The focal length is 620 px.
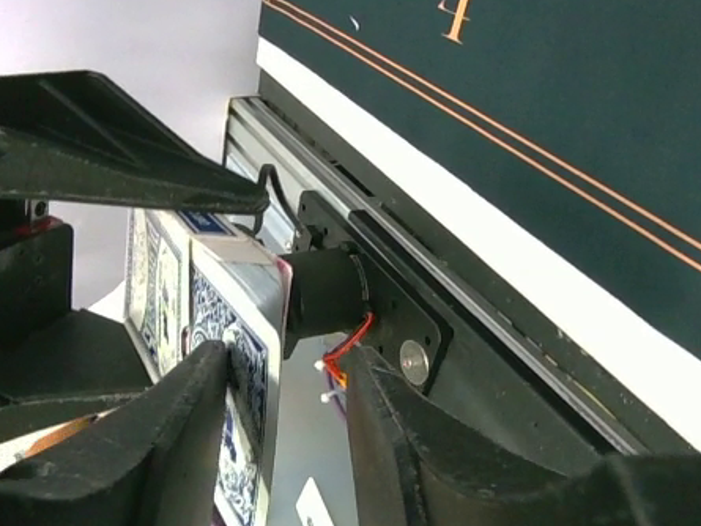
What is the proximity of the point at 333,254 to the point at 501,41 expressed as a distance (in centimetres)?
18.9

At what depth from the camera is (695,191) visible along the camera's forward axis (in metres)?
0.25

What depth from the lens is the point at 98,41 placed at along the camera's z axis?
55.4cm

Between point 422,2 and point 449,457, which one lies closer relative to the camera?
point 449,457

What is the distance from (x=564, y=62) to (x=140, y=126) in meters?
0.20

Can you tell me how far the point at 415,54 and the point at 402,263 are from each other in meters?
0.14

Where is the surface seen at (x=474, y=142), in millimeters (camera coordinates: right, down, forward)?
(68, -67, 352)

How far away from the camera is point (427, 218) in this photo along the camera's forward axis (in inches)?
16.05

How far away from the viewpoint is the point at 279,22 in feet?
1.77

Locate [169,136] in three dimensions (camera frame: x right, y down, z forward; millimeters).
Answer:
(-60, -42, 202)

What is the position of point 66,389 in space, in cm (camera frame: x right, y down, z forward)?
(-9.5, 4.2, 19.9)

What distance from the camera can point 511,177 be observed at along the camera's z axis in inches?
13.07

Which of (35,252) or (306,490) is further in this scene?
(306,490)

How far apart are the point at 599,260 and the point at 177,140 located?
0.20m

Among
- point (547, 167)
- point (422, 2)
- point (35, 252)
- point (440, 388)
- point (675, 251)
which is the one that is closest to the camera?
point (35, 252)

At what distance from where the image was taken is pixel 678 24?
250mm

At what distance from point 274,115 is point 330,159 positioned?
0.384ft

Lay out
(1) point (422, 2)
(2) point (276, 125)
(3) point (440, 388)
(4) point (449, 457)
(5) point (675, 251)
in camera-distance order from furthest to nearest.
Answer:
(2) point (276, 125)
(3) point (440, 388)
(1) point (422, 2)
(5) point (675, 251)
(4) point (449, 457)

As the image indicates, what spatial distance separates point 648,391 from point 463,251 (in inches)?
5.31

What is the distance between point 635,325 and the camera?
27.9 cm

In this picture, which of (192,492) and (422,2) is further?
(422,2)

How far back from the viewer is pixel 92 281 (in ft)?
2.27

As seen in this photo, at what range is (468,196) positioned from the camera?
363mm
